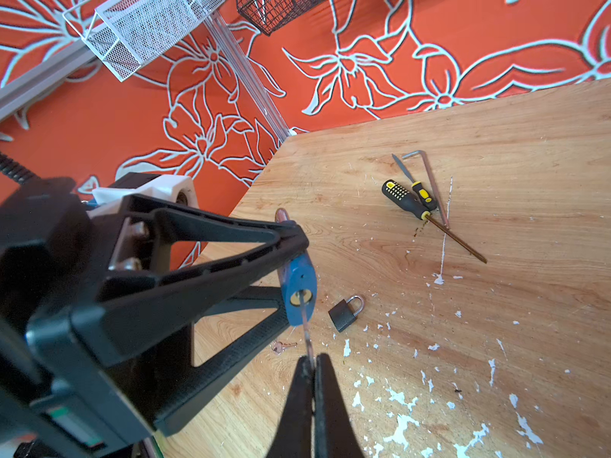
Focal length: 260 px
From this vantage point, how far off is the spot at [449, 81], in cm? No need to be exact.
50cm.
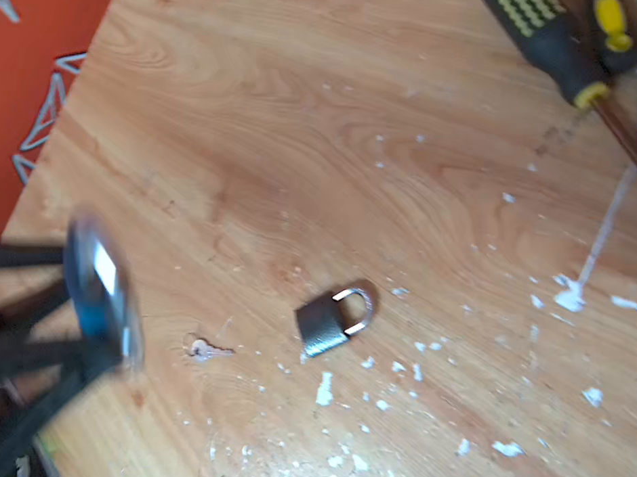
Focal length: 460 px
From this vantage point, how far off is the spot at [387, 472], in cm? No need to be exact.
26cm.
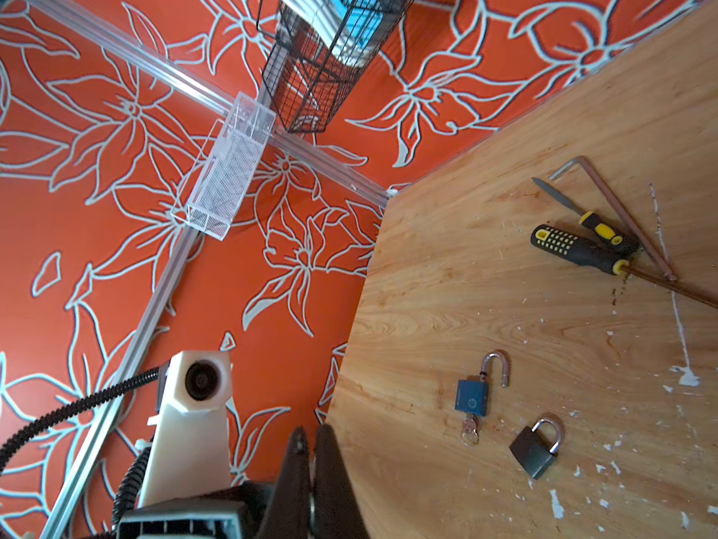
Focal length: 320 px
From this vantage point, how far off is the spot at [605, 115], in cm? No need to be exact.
42cm.
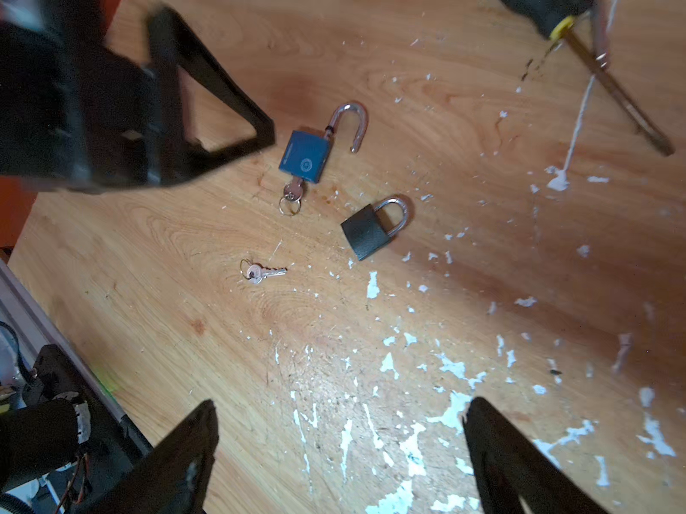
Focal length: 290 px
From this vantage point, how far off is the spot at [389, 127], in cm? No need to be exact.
23cm.
